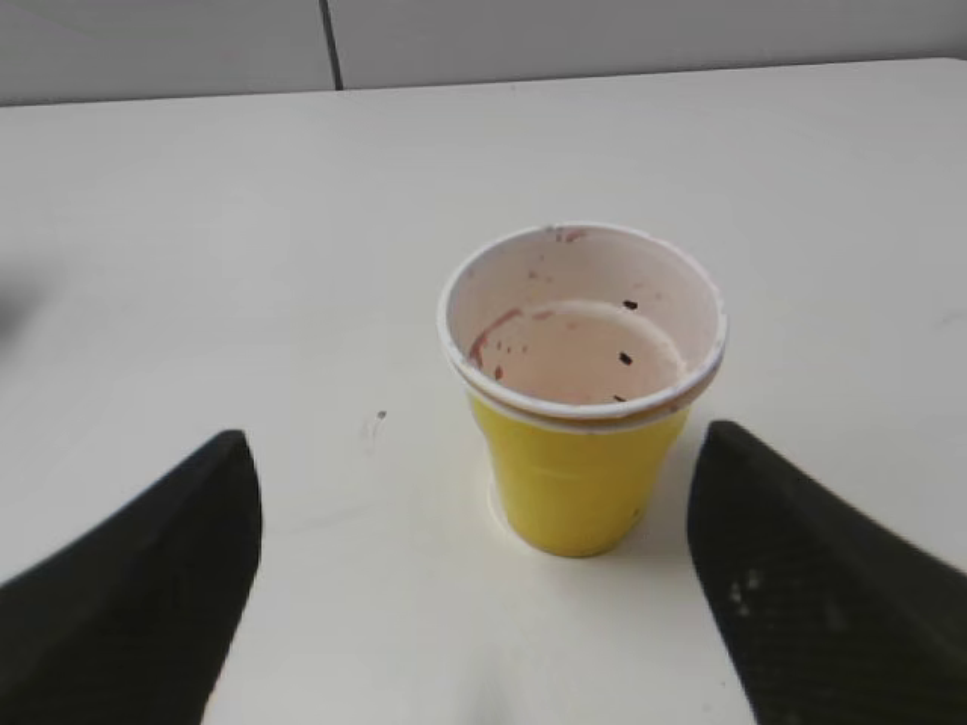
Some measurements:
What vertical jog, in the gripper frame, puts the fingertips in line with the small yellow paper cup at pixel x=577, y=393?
Down by 0.045 m.
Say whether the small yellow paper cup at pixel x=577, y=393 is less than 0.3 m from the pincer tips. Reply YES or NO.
YES.
